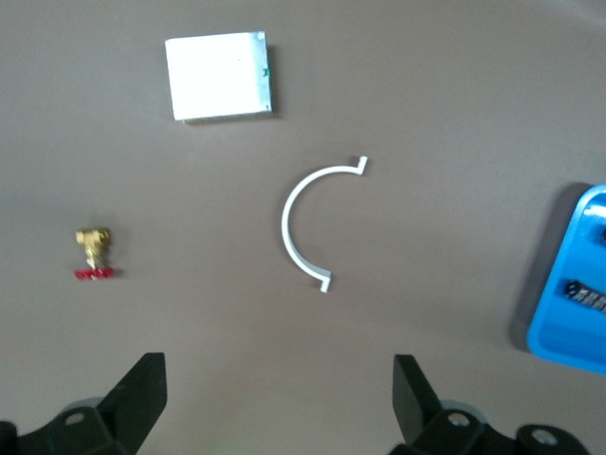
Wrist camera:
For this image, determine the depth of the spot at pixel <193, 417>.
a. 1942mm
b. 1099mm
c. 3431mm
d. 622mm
d. 622mm
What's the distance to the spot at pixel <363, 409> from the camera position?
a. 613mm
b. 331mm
a. 613mm
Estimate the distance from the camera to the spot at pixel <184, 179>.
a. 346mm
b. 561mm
b. 561mm
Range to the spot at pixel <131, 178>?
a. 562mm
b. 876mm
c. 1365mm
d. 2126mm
a. 562mm
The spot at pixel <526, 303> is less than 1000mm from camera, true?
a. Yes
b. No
a. Yes
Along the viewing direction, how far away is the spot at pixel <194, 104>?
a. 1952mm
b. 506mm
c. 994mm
b. 506mm
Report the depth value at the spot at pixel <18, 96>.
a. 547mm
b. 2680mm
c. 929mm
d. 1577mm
a. 547mm
